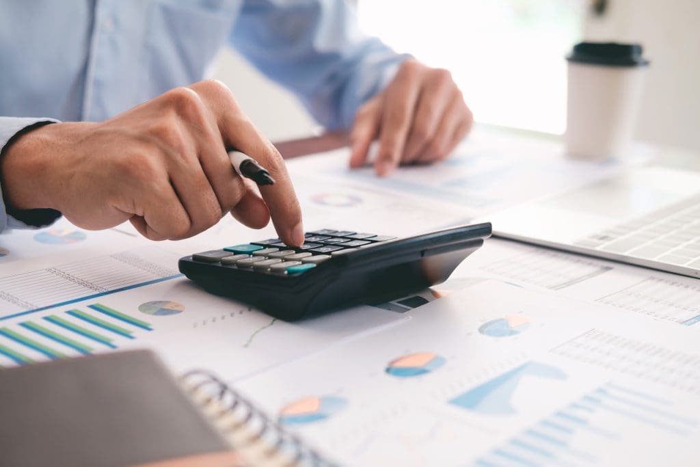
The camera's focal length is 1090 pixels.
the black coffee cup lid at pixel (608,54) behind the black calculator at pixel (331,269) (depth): 41 centimeters
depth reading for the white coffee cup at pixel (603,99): 111 centimeters
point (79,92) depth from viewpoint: 116 centimeters
